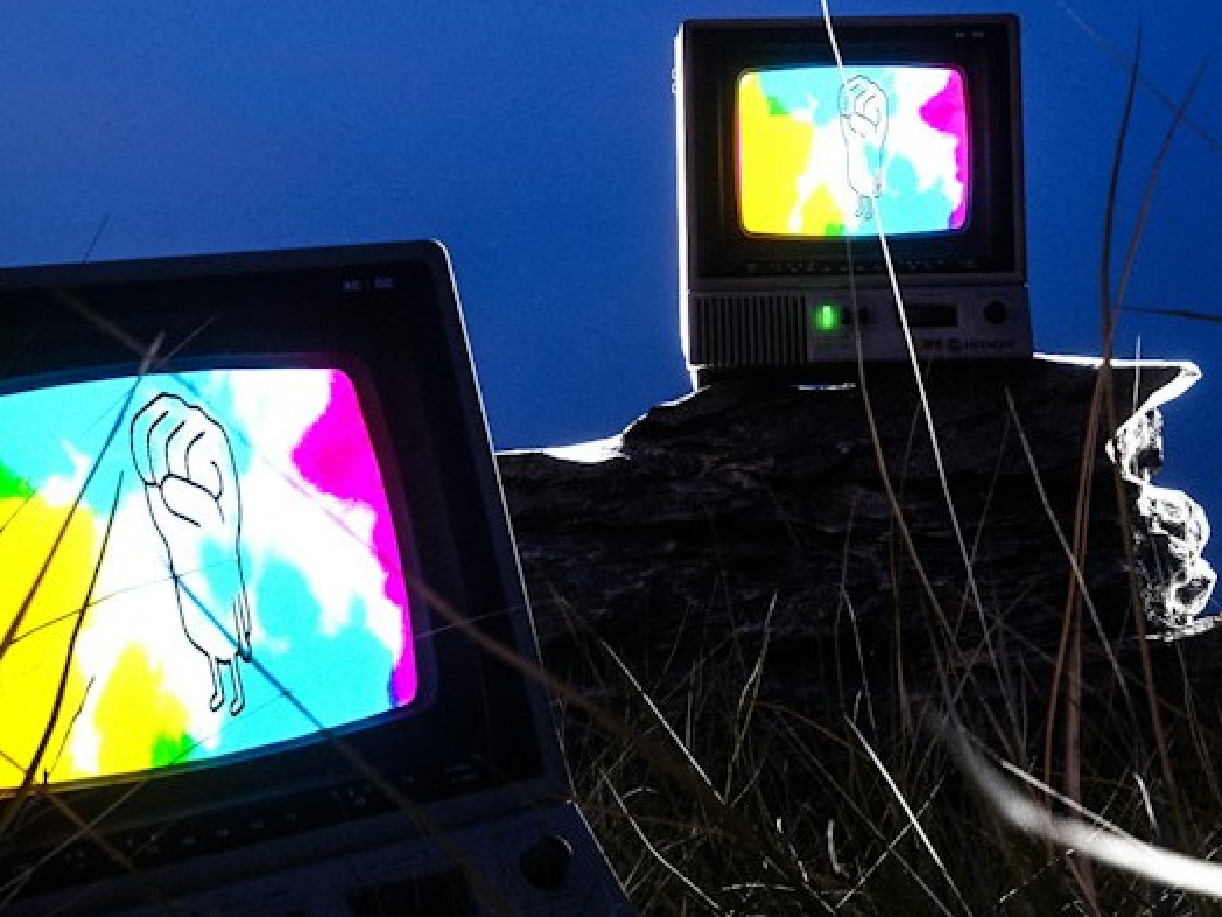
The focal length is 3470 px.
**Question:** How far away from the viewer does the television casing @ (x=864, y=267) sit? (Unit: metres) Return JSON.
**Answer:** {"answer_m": 2.2}

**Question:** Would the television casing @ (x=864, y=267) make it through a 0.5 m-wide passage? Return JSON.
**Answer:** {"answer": true}

